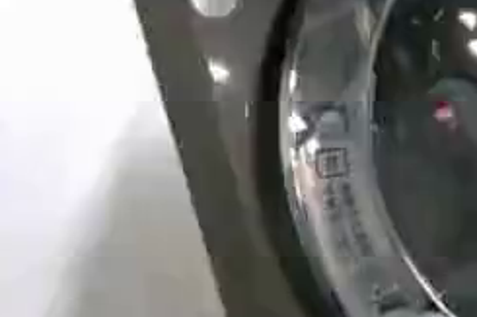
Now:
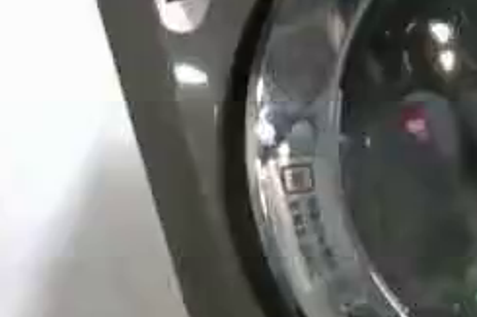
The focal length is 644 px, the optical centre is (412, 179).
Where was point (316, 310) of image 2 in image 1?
[349, 296]
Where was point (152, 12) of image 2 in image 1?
out of view
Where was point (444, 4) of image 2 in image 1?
out of view
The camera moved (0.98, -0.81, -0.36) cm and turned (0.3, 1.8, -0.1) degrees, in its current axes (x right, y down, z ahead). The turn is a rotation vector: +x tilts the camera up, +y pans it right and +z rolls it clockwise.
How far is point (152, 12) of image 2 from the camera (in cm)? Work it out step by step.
Match in image 1: out of view, so can't triangulate
Depth ≈ 50.5 cm
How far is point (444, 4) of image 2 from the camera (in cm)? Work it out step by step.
Match in image 1: out of view, so can't triangulate
Depth ≈ 57.9 cm
